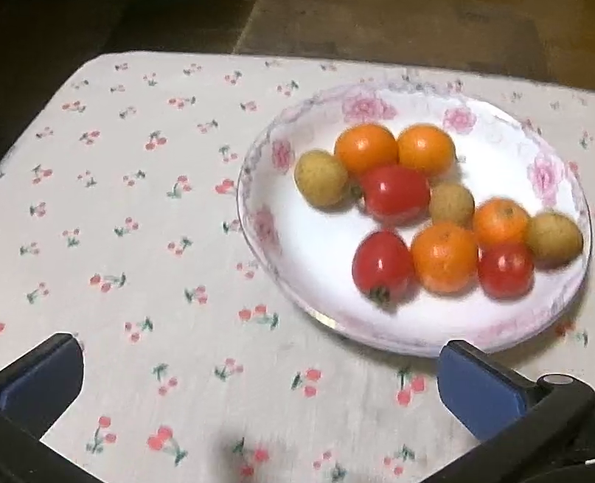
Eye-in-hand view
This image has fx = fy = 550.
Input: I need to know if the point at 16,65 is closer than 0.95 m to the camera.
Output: yes
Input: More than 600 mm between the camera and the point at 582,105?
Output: no
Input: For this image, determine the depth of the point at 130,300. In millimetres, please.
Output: 269 mm or so.
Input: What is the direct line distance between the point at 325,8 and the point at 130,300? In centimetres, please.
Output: Close to 34.6 cm.
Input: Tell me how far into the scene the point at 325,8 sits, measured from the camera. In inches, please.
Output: The camera is 19.0 in from the point at 325,8.
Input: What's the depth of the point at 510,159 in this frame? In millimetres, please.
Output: Close to 311 mm.
